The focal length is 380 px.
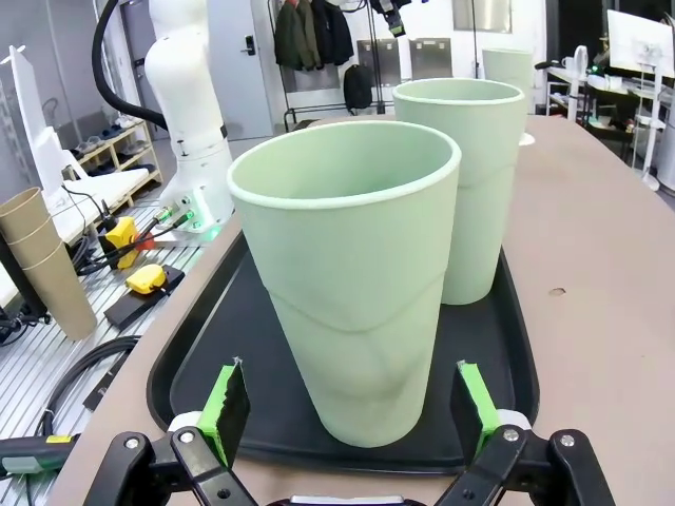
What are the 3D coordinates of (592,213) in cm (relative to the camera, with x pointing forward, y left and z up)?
(37.6, -29.8, 6.0)

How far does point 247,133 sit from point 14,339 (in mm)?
3813

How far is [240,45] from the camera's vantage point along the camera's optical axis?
333.9 cm

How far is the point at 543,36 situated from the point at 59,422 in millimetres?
4514

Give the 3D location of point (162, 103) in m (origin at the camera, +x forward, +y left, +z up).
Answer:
(0.592, 0.312, 0.287)

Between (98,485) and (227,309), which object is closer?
(98,485)

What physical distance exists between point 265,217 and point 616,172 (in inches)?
22.78

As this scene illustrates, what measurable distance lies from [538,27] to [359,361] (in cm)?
435.3

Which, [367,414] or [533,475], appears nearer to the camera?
[533,475]

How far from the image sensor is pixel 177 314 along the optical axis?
1.051 feet

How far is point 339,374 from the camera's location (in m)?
0.159

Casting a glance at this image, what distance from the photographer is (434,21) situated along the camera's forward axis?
322.0 centimetres

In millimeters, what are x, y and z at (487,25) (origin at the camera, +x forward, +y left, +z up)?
(3125, -1514, 2411)

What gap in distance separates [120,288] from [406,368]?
0.639 meters

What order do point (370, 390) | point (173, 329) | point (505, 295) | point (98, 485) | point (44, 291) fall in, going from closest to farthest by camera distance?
point (98, 485) < point (370, 390) < point (505, 295) < point (173, 329) < point (44, 291)

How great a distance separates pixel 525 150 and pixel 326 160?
19.78 inches

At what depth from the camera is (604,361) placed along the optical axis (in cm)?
22.0

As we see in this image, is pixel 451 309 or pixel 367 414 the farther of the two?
pixel 451 309

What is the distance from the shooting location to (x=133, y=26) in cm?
379.5

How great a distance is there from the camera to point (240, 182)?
14.1 centimetres

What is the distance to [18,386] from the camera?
442 mm

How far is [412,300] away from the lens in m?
0.136

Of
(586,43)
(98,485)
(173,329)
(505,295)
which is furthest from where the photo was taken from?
(586,43)
